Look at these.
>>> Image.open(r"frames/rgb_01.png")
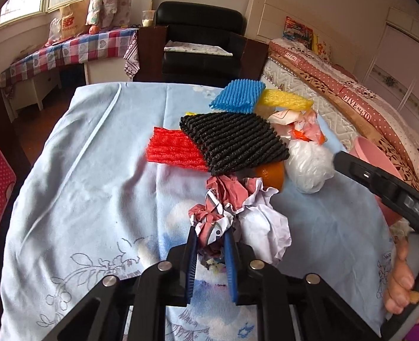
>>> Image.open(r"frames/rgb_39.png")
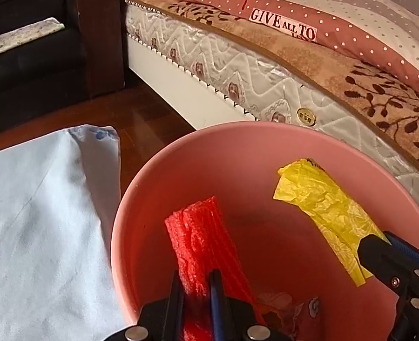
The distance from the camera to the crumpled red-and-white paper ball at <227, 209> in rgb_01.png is 12.9 centimeters.
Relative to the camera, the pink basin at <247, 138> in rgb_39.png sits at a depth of 23.6 centimeters.
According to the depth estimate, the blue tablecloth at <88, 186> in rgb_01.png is 15.7 centimeters from the camera.
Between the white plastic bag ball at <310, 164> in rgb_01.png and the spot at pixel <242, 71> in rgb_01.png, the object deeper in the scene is the spot at pixel <242, 71> in rgb_01.png.
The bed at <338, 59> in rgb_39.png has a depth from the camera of 47.6 centimeters.
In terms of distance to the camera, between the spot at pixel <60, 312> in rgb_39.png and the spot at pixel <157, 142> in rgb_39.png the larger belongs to the spot at pixel <157, 142> in rgb_39.png.
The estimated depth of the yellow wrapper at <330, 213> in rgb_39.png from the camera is 15.6 centimeters.
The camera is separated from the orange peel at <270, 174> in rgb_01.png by 19.1 centimeters.
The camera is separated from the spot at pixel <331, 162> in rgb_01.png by 17.7 centimeters.
